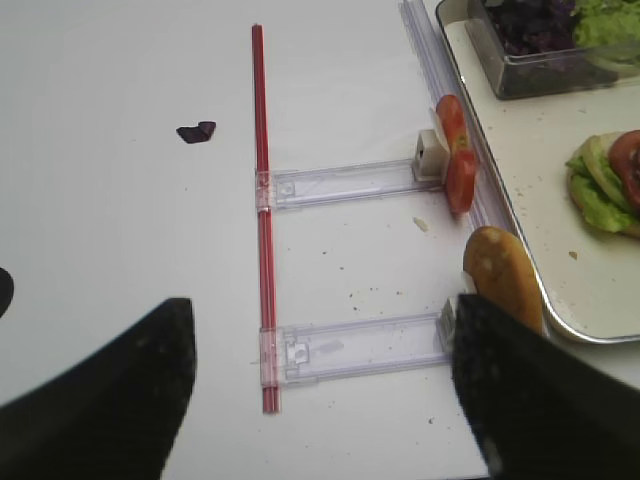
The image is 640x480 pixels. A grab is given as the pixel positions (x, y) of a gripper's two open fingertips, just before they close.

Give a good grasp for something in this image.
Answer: [[402, 181], [488, 129]]

